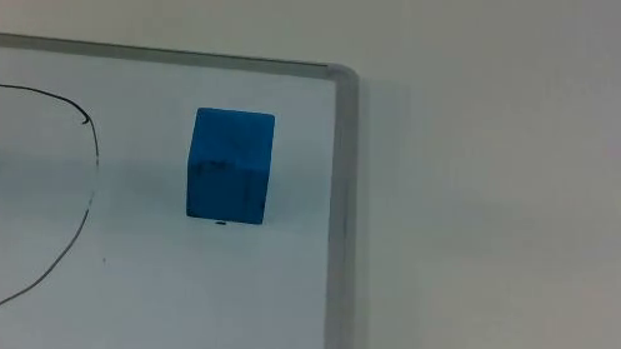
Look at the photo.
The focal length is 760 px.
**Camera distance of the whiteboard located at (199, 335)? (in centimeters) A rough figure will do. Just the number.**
43

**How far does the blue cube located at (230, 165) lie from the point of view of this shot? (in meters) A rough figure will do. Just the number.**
0.44

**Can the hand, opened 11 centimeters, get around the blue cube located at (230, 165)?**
yes

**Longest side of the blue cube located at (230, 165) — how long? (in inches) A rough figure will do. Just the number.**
3

